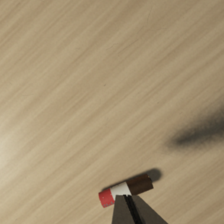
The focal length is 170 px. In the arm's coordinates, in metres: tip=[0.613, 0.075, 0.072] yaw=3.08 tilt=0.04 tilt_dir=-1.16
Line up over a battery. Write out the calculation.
Battery: at (126, 189)
Spot straight below the gripper: (114, 167)
Offset right in the picture ~ 0.009 m
Offset up in the picture ~ -0.015 m
Picture right, in the arm's axes = (cos(yaw), sin(yaw)) = (cos(3.08), sin(3.08)) = (-0.998, 0.062)
Picture up, in the arm's axes = (-sin(yaw), cos(yaw)) = (-0.062, -0.998)
Move = offset right * picture right + offset up * picture up = 0.009 * (-0.998, 0.062) + (-0.015) * (-0.062, -0.998) = (-0.008, 0.016) m
New position = tip + move = (0.613, 0.075) + (-0.008, 0.016) = (0.605, 0.091) m
Distance to move = sqrt((-0.008)**2 + 0.016**2) = 0.018 m
Lined up before moving (within 0.02 m)? 0.018 < 0.02, so yes
